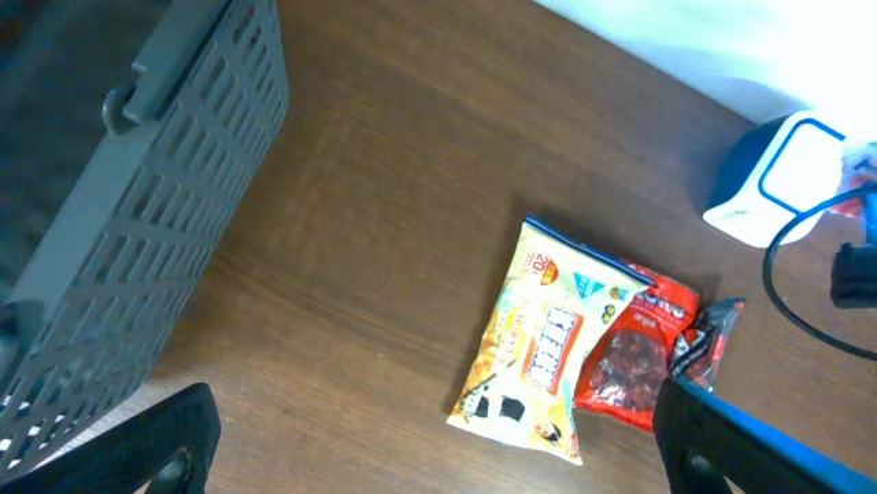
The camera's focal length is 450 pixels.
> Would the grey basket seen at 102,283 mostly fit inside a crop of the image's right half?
no
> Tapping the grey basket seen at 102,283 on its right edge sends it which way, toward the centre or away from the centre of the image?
away from the centre
